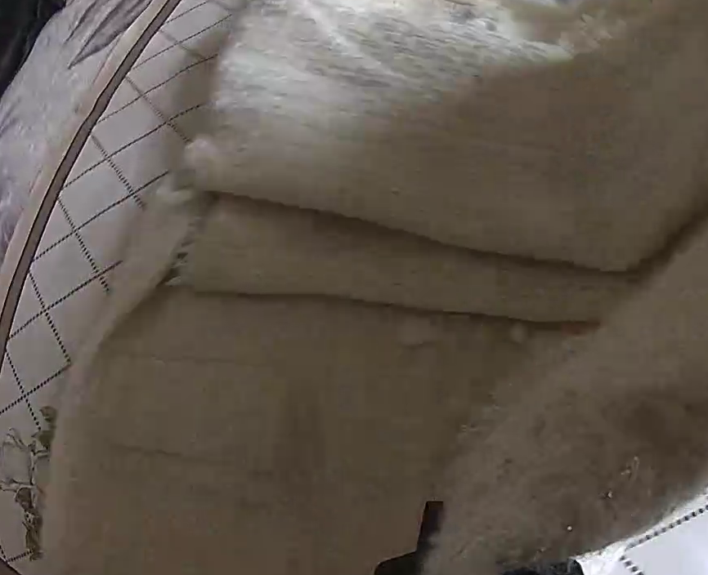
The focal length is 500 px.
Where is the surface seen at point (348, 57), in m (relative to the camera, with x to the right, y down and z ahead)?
(-0.011, -0.154, 0.310)

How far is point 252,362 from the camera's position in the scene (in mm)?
265

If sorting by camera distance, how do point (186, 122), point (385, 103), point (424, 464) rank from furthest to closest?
point (186, 122), point (385, 103), point (424, 464)

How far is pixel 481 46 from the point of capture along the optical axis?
28.8 centimetres

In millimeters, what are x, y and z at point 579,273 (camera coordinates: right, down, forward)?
(112, -10, 233)

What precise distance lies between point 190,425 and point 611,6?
0.387 m

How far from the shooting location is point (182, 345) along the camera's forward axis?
28.1 centimetres

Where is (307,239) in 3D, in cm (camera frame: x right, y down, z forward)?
(-2.6, -2.7, 27.7)

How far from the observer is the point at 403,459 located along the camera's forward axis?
0.228 metres

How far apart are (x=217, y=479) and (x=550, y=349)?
0.187 m

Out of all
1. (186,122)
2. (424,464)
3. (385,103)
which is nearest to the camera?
(424,464)

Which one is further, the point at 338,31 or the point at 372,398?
the point at 338,31

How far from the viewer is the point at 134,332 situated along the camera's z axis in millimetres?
297

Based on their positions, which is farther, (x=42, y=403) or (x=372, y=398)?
(x=42, y=403)

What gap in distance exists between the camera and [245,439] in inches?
9.84

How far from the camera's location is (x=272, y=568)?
0.223 meters

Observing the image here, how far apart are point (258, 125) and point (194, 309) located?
118 millimetres

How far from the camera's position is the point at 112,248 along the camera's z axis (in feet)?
1.098

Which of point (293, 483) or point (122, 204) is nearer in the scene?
point (293, 483)

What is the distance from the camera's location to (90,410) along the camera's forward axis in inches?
11.24

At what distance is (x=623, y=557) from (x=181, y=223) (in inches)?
12.40

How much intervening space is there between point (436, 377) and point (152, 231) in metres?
0.212

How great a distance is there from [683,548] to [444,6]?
0.373 m
